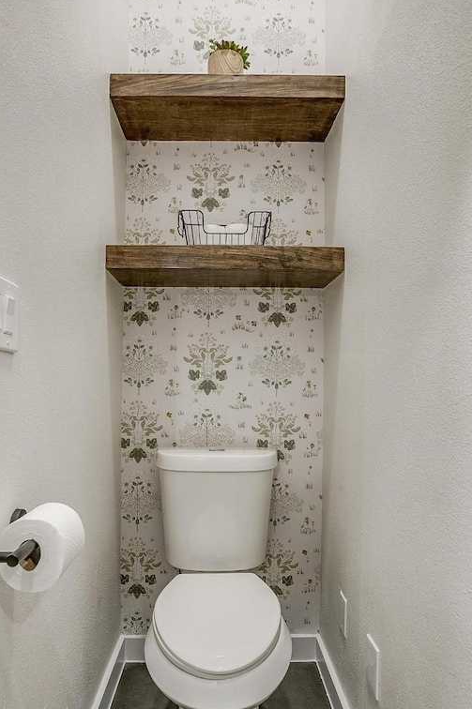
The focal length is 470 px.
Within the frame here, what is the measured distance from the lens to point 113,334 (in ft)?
5.06

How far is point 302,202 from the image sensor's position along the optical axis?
1765 millimetres

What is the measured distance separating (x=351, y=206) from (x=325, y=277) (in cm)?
24

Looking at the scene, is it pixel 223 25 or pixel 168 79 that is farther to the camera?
pixel 223 25

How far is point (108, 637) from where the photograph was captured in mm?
1451

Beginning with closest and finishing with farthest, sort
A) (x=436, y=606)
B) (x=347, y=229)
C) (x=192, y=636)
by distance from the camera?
(x=436, y=606) < (x=192, y=636) < (x=347, y=229)

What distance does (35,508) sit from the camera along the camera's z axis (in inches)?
32.4

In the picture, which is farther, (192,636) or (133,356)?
(133,356)

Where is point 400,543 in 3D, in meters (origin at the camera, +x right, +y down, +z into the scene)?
(0.34, 0.40, 0.98)

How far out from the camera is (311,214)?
5.79 feet

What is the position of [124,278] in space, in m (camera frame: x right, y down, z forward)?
(-0.38, -0.26, 1.58)

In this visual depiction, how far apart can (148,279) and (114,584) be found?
105cm

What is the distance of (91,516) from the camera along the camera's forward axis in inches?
49.6

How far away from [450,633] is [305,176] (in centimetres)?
151

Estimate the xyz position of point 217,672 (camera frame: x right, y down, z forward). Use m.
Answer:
(-0.04, 0.67, 0.95)

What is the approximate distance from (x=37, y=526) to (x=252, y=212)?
1.23 m

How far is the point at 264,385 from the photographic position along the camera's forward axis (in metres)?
1.71

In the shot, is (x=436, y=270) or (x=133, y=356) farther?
(x=133, y=356)

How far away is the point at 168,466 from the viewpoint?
58.3 inches

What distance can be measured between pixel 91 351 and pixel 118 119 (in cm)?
87

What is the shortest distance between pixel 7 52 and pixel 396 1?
2.71ft

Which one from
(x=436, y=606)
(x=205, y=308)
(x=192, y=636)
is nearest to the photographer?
(x=436, y=606)

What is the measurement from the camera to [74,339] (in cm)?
113
